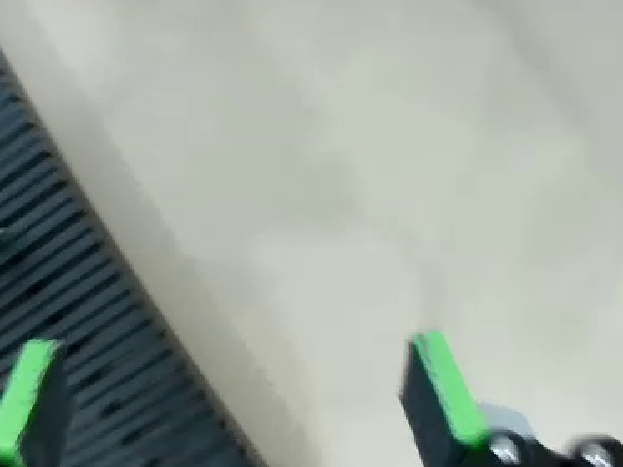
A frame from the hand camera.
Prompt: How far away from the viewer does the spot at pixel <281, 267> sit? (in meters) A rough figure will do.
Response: 0.28 m

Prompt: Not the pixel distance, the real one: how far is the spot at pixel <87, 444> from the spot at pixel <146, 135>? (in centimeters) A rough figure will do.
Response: 15 cm

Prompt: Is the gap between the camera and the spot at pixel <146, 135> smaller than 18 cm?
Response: nope

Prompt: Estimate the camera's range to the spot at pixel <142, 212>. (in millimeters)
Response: 273 mm

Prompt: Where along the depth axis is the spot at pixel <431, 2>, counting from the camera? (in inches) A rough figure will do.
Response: 11 in

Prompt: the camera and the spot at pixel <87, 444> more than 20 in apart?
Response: nope

